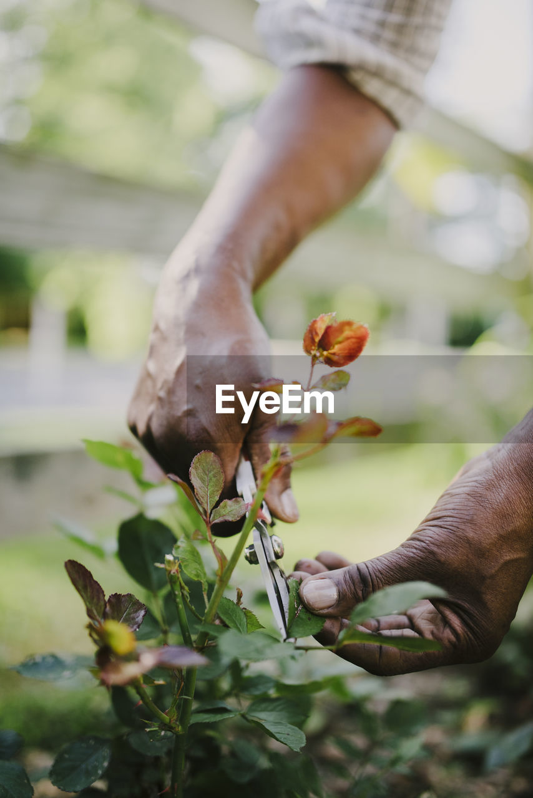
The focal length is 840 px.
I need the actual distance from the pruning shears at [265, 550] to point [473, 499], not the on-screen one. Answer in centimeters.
12.5 cm.

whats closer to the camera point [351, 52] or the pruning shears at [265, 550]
The pruning shears at [265, 550].

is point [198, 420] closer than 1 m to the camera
Yes.

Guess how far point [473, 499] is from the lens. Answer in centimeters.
48.9 cm.

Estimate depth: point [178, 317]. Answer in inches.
22.5 in.

